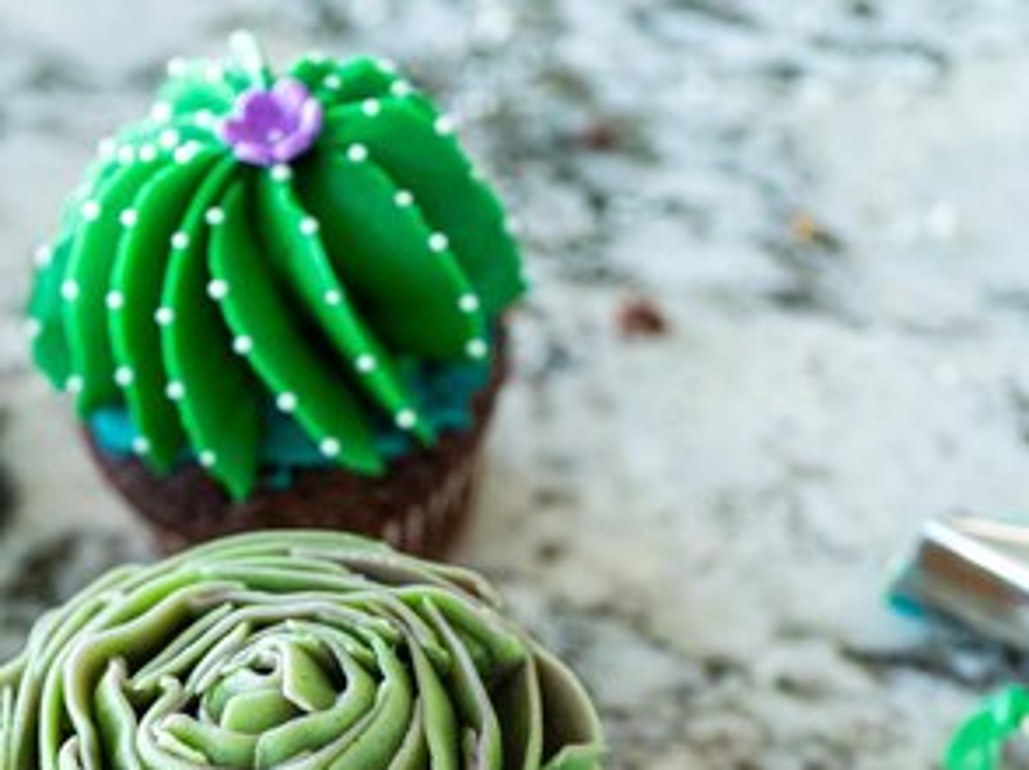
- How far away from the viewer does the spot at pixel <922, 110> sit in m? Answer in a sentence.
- The spot at pixel <922, 110> sits 0.627 m from the camera.
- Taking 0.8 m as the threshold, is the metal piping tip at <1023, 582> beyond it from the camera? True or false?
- False.
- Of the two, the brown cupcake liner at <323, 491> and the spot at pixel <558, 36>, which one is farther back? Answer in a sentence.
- Of the brown cupcake liner at <323, 491> and the spot at pixel <558, 36>, the more distant from the viewpoint is the spot at pixel <558, 36>.
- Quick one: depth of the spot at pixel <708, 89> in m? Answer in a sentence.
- From where the picture was taken, the spot at pixel <708, 89> is about 0.641 m away.
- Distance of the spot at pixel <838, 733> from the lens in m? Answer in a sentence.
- Judging by eye, the spot at pixel <838, 733> is 0.541 m from the camera.
